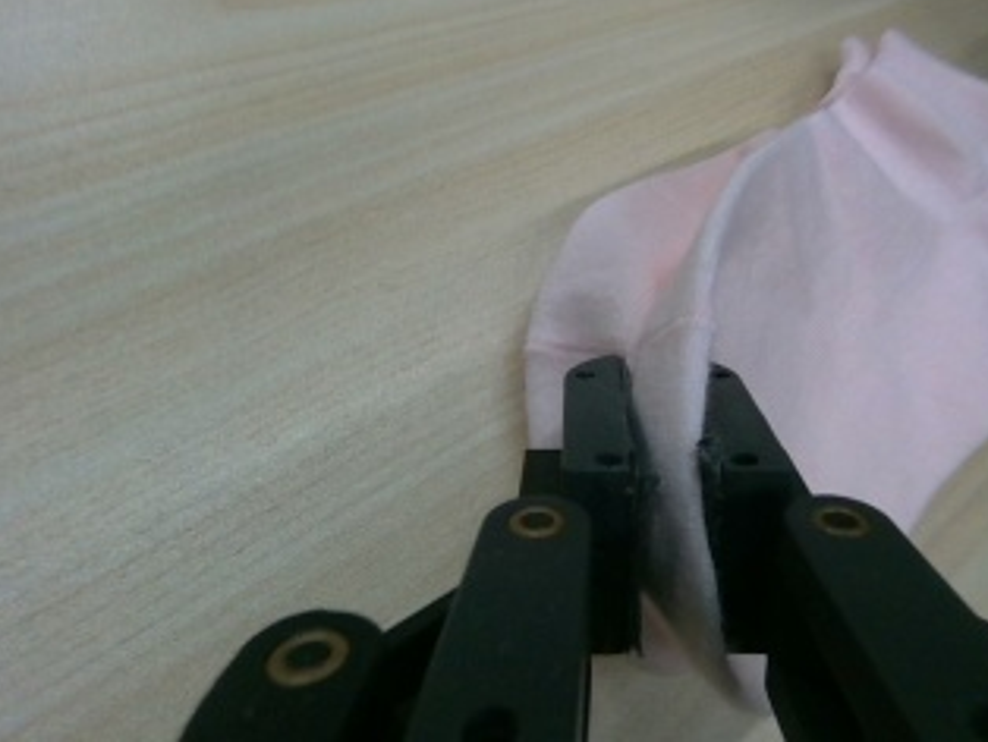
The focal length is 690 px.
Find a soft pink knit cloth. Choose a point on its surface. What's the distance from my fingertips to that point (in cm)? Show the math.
Where the fingertips would meet: at (649, 410), depth ≈ 11.4 cm
Soft pink knit cloth: at (873, 262), depth ≈ 15.3 cm
Forward = object depth - fingertip depth = 15.3 - 11.4 = 3.9 cm
Right of the fingertips ≈ 5.4 cm
Down from the fingertips ≈ -3.1 cm
Total distance = sqrt(forward^2 + right^2 + down^2) = sqrt(3.9^2 + 5.4^2 + (-3.1)^2) = 7.3 cm
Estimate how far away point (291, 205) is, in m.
0.124
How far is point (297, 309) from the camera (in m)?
0.117
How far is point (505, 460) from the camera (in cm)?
11.8
